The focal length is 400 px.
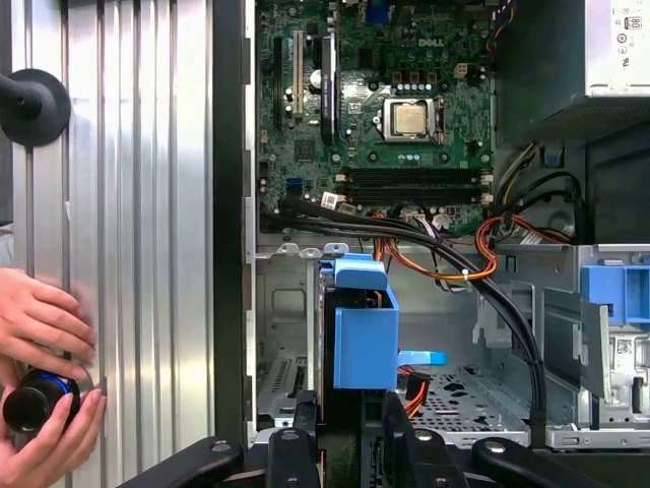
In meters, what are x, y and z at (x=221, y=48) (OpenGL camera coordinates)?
(-0.068, 0.132, -0.263)

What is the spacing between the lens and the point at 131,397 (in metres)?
0.44

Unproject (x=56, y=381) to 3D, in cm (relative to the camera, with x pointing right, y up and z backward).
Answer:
(-28.1, -13.9, -41.5)

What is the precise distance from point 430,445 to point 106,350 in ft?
1.44

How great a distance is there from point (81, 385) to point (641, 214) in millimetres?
579

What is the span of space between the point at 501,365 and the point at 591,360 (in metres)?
0.15

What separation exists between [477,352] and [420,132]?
244mm

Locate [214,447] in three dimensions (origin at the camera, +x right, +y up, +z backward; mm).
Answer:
(-29, -52, -103)

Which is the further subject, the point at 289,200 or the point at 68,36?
the point at 68,36

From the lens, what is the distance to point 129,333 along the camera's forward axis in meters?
0.44

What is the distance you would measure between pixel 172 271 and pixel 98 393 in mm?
154

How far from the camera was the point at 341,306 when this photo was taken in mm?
125

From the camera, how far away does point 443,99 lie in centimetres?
41.7

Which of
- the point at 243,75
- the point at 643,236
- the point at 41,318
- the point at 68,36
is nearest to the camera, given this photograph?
the point at 243,75

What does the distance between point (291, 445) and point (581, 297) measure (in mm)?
253

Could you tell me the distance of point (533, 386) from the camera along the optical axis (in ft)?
0.98

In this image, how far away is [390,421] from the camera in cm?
11.9

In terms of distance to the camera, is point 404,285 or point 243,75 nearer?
point 243,75

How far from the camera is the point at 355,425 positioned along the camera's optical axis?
0.13 m

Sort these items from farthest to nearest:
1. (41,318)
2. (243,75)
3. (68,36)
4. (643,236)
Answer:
(68,36) > (41,318) > (643,236) > (243,75)

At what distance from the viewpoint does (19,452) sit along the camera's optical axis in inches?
15.24

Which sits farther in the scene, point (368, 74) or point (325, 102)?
point (368, 74)

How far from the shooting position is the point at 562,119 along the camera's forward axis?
329 mm
